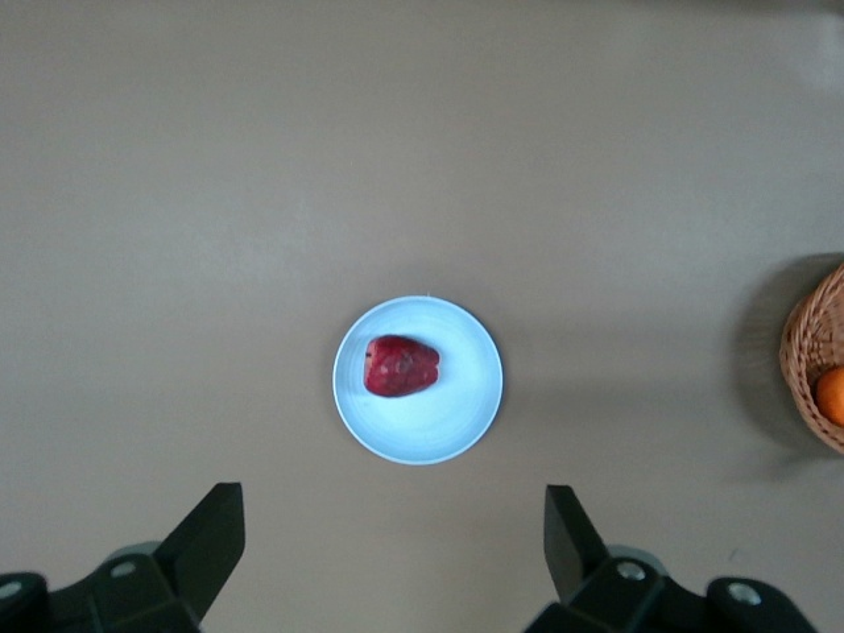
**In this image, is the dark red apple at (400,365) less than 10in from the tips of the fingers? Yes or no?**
no

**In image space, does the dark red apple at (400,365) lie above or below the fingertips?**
above

